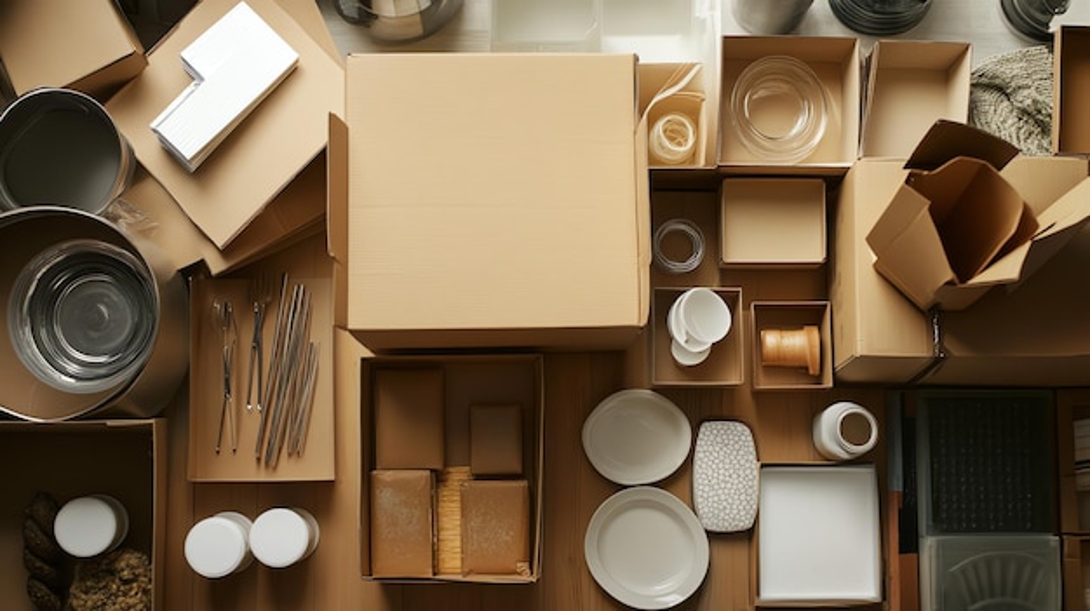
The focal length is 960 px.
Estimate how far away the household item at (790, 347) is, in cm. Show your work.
Edge pixels: (760, 349), (821, 349)
Physical size ≈ 9.5 cm
Size in the image = 821 − 760 = 61 px
Depth = focal length × physical size ÷ size in the image = 960 × 9.5 ÷ 61 = 149.5 cm
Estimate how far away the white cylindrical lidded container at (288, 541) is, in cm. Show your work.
Edge pixels: (248, 537), (318, 537)
Physical size ≈ 10.6 cm
Size in the image = 318 − 248 = 70 px
Depth = focal length × physical size ÷ size in the image = 960 × 10.6 ÷ 70 = 145.4 cm
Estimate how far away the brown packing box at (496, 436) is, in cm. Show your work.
Edge pixels: (496, 404), (496, 476)
Physical size ≈ 11.2 cm
Size in the image = 476 − 404 = 72 px
Depth = focal length × physical size ÷ size in the image = 960 × 11.2 ÷ 72 = 149.3 cm
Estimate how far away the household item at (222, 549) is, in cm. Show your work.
Edge pixels: (183, 549), (251, 549)
Physical size ≈ 10.1 cm
Size in the image = 251 − 183 = 68 px
Depth = focal length × physical size ÷ size in the image = 960 × 10.1 ÷ 68 = 142.6 cm
